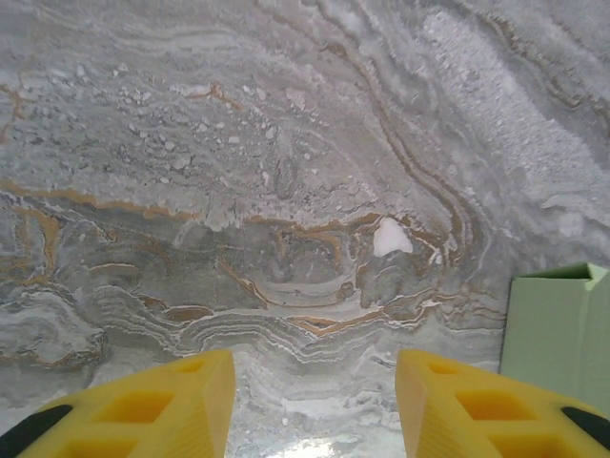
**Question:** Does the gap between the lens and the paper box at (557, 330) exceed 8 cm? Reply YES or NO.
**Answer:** YES.

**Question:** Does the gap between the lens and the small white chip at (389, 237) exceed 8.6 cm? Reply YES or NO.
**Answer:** YES.

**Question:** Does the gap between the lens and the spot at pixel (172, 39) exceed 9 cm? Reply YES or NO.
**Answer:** YES.

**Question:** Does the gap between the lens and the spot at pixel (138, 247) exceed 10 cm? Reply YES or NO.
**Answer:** YES.

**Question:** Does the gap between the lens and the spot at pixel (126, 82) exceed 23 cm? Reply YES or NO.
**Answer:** NO.

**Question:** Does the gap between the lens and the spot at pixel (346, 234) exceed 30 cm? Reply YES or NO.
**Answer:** NO.

